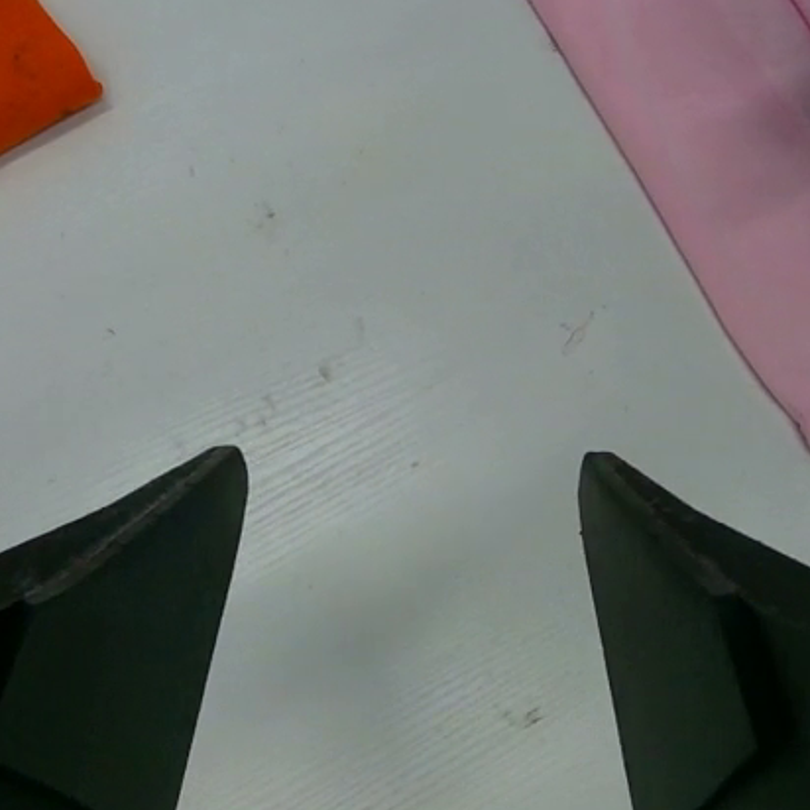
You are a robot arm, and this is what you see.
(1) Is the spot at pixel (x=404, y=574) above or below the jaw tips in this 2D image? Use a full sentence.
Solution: In the 2D image, the spot at pixel (x=404, y=574) is below the jaw tips.
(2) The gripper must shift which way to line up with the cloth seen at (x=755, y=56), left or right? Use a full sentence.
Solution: The cloth seen at (x=755, y=56) is positioned to the gripper's right.
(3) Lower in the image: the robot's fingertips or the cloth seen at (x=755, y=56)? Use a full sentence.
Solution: In the image, the robot's fingertips appear lower than the cloth seen at (x=755, y=56).
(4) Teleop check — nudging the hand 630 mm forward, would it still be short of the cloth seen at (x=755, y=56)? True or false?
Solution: false
